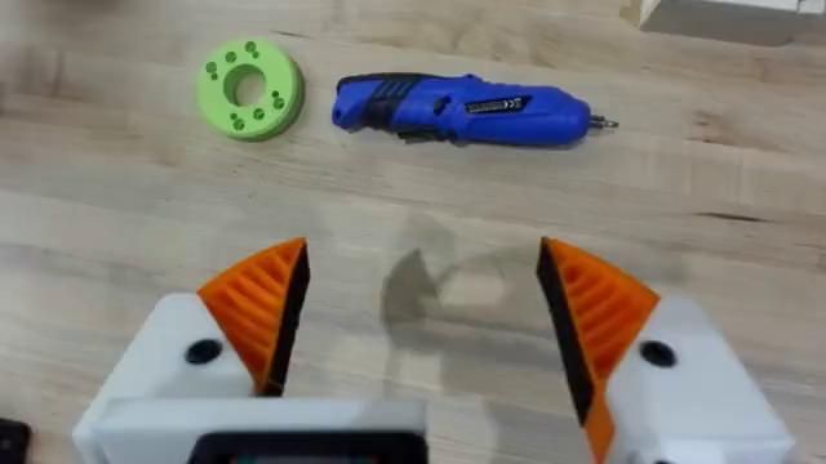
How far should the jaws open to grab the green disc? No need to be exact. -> About 4 in across.
